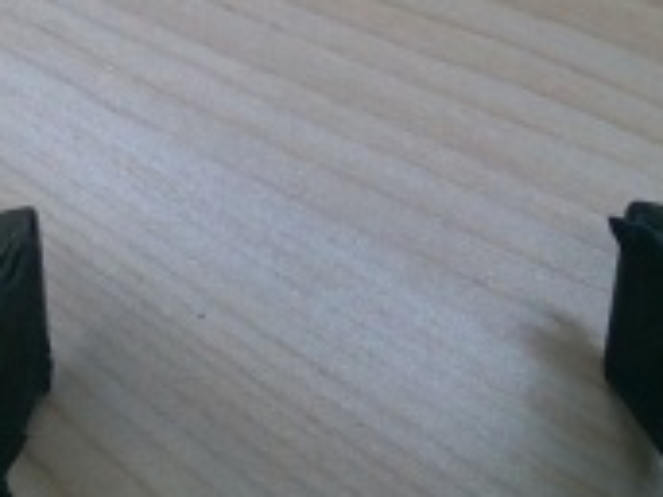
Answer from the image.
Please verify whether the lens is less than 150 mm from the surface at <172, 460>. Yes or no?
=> yes
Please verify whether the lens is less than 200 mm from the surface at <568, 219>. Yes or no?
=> yes
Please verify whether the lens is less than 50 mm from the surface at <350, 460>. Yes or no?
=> no
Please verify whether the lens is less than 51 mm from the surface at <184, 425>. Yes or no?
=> no
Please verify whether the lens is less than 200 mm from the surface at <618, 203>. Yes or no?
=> yes
